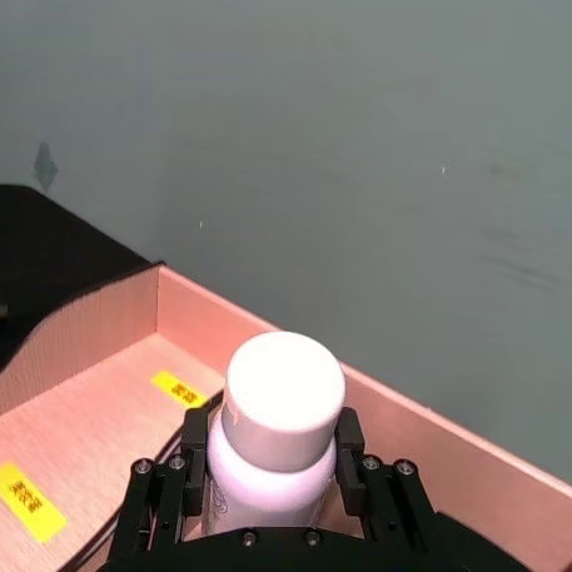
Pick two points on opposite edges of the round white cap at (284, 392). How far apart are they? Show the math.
Actual size: about 3.9 cm
Endpoints: (273, 471), (293, 333)
Size in the image = sqrt((293 - 273)^2 + (471 - 333)^2) = 139 px
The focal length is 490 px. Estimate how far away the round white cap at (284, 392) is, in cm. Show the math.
Distance from the camera = focal length * actual size / size in the image = 490 * 3.9 / 139 = 13.7 cm
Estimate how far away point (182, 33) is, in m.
0.479
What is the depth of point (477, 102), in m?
0.324
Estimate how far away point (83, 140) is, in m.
0.655
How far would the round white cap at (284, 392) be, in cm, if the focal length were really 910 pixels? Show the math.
Distance from the camera = focal length * actual size / size in the image = 910 * 3.9 / 139 = 25.5 cm
